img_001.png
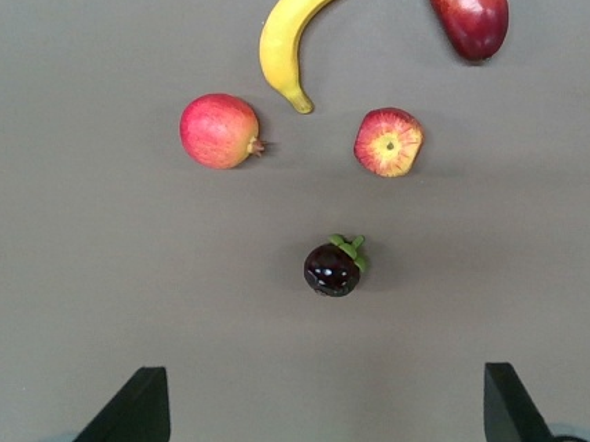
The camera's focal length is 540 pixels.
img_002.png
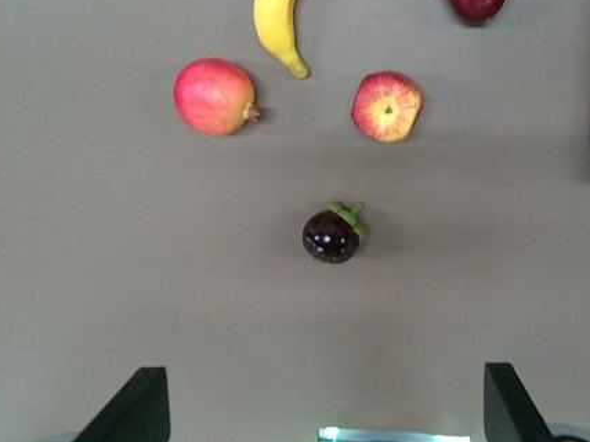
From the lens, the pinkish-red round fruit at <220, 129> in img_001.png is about 52.0 cm away.
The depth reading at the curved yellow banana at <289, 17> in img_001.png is 51.5 cm.
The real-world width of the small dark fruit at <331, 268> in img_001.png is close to 6.5 cm.
